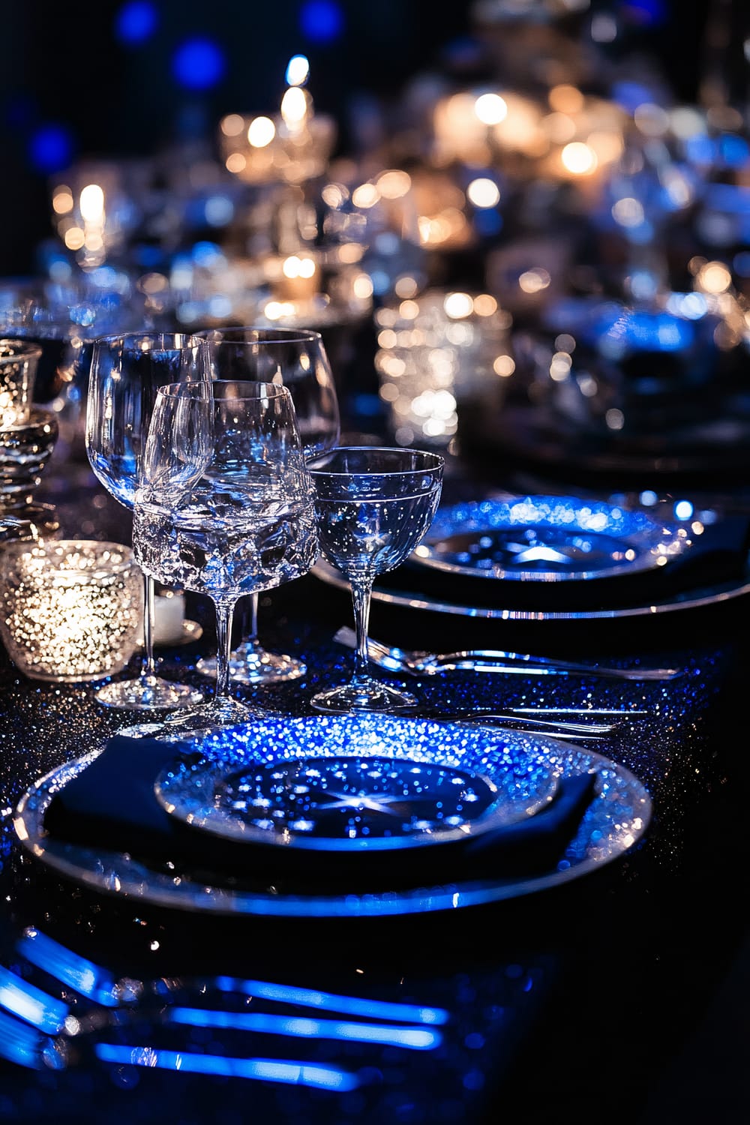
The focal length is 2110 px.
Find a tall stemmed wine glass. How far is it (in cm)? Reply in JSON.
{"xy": [123, 463], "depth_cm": 123.8}
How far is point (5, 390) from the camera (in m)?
1.375
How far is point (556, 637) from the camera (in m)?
1.310
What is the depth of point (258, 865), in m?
0.930
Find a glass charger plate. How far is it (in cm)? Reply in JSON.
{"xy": [261, 899], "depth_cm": 91.1}
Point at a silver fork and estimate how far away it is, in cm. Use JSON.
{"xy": [486, 663], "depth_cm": 126.1}
